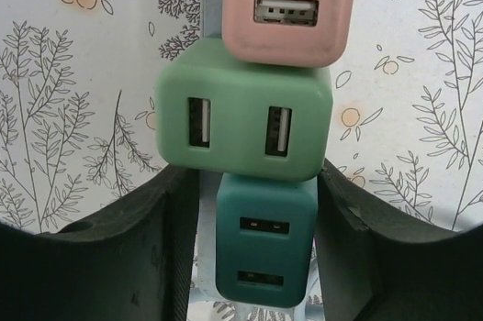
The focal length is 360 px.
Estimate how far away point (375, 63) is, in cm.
14.7
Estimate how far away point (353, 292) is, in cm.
7.6
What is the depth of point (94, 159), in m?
0.174
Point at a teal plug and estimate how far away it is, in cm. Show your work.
Location: (265, 216)
Opposite edges: (215, 238), (311, 243)
Apparent size = sqrt((311 - 215)^2 + (243 - 238)^2) = 96 px
Actual size: about 2.5 cm
Distance = focal length * actual size / apparent size = 360 * 2.5 / 96 = 9.4 cm
